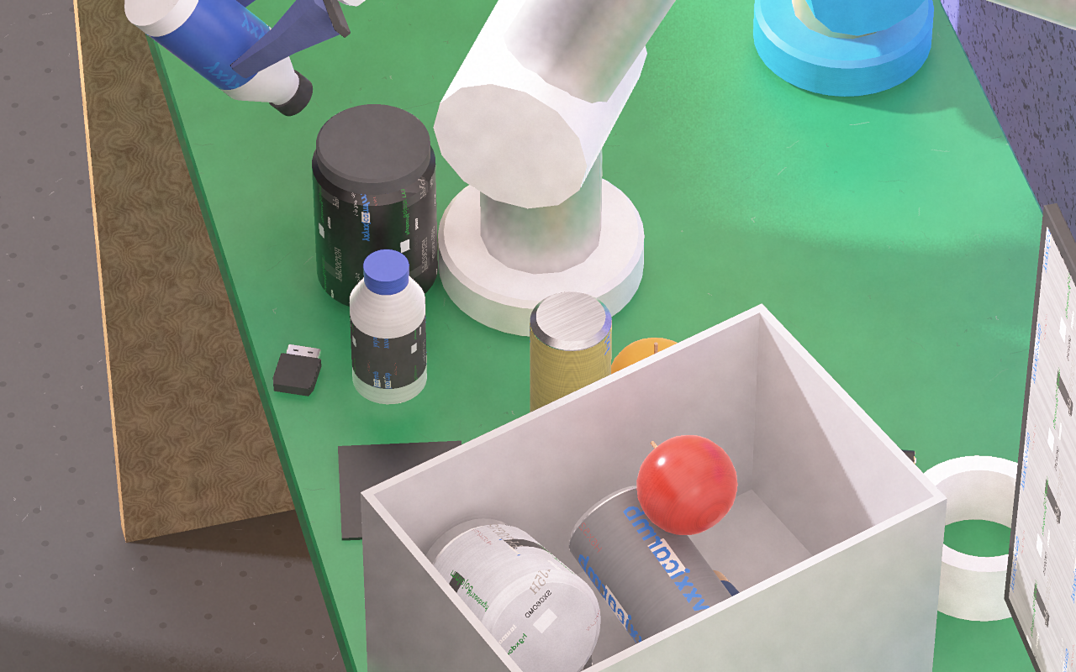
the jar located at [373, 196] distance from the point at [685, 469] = 0.37m.
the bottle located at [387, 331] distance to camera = 3.28m.
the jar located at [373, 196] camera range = 3.31m.
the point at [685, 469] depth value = 3.06m.
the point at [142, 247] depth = 4.17m.
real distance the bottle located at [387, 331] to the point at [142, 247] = 0.92m.
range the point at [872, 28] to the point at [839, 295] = 0.22m.
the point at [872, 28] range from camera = 3.51m.
